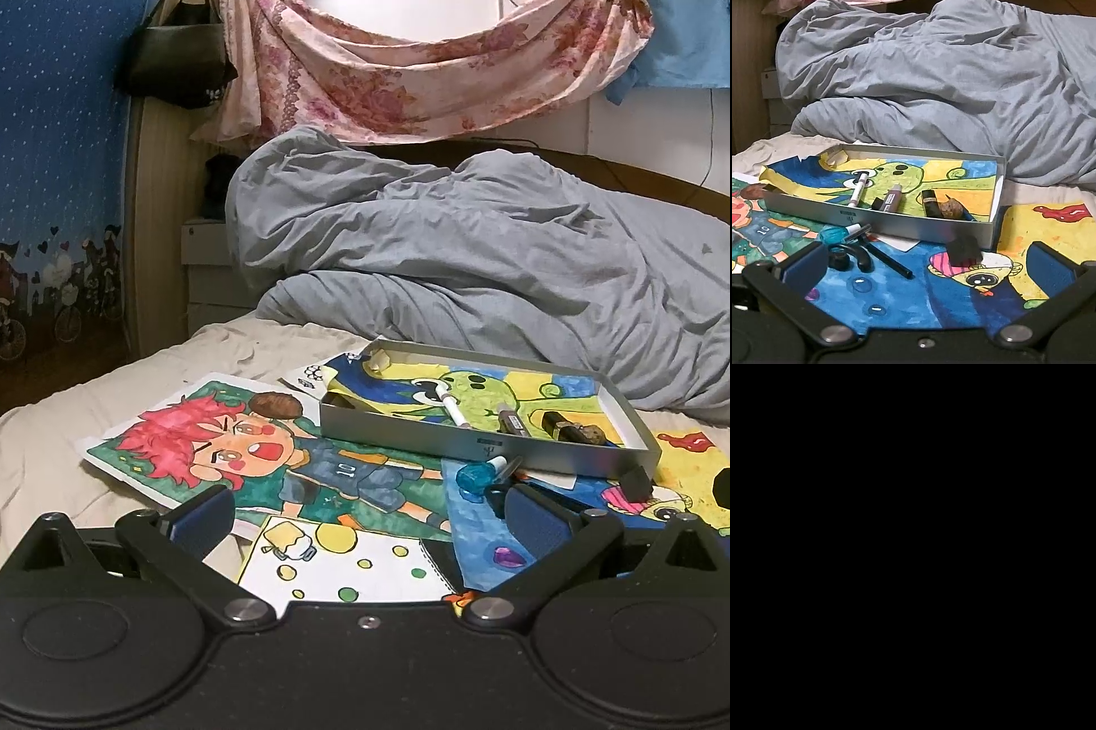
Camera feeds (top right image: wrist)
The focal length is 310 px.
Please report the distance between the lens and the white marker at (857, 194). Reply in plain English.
Looking through the camera, the white marker at (857, 194) is about 45 cm away.

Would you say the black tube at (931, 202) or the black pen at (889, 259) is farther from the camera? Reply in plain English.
Comparing the black pen at (889, 259) and the black tube at (931, 202), the more distant object is the black tube.

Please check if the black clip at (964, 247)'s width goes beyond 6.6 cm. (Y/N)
N.

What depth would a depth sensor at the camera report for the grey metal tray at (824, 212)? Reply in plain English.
The estimated depth of the grey metal tray at (824, 212) from the camera is 39 cm.

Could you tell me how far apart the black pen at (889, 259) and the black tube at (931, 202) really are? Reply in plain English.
The segment joining the black pen at (889, 259) and the black tube at (931, 202) has a length of 11 cm.

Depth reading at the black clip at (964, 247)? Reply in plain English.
The black clip at (964, 247) is at a depth of 33 cm.

